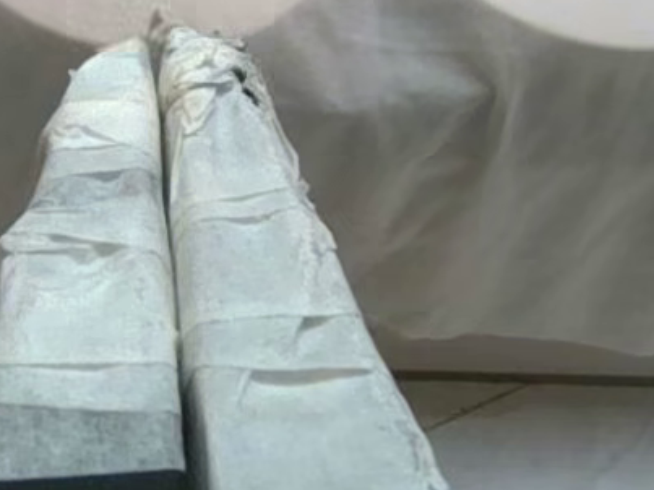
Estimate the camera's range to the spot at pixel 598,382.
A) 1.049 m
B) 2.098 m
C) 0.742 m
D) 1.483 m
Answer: A
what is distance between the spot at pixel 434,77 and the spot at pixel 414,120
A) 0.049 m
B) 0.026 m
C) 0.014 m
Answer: B
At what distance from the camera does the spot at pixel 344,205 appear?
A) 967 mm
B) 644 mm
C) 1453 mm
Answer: B
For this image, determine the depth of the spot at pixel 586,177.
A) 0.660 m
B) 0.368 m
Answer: A
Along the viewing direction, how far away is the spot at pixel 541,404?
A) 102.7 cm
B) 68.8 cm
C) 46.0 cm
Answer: A
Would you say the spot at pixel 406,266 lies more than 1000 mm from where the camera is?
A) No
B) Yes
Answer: A
